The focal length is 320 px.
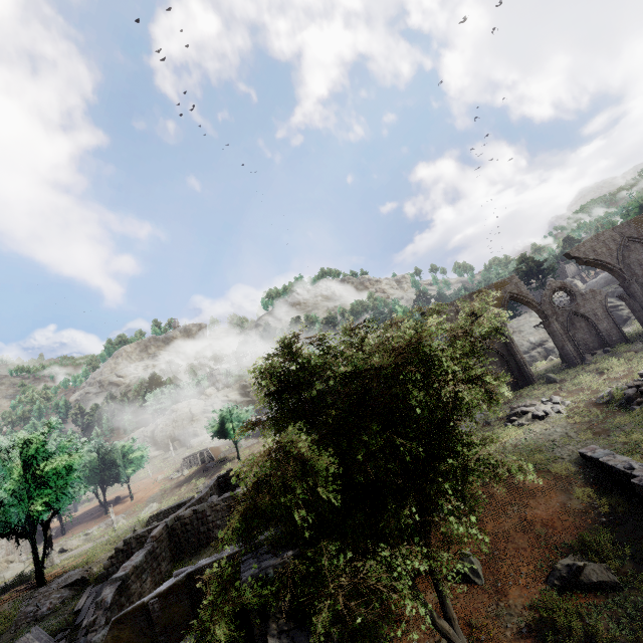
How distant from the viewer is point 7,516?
70.9ft

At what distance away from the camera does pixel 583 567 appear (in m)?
9.67

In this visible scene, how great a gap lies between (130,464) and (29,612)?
38.5 meters

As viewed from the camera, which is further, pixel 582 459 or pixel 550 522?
pixel 582 459

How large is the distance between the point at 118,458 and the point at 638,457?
6103 cm

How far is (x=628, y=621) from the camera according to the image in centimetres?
840

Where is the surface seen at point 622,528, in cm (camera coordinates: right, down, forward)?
(1035, 713, 1105)

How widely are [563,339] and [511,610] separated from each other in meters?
25.9

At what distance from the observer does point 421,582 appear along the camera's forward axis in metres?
12.1

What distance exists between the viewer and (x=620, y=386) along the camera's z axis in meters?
21.0

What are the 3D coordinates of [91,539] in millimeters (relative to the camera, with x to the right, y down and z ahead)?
(-26733, 25329, 37438)

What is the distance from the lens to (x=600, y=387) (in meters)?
22.0

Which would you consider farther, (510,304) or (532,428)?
(510,304)

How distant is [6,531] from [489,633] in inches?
1125

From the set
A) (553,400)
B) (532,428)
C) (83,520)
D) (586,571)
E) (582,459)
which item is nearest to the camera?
(586,571)

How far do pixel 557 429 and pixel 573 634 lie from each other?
43.0 ft

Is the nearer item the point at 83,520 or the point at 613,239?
the point at 613,239

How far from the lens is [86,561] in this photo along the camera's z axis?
75.9 feet

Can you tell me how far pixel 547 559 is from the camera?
36.2 feet

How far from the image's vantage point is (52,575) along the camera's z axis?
77.3 ft

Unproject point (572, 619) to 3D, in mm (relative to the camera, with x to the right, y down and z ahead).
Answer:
(6774, 8050, 8688)

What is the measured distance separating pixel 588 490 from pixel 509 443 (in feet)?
20.3

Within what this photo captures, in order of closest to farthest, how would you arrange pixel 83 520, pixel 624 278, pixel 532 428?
pixel 532 428 → pixel 624 278 → pixel 83 520
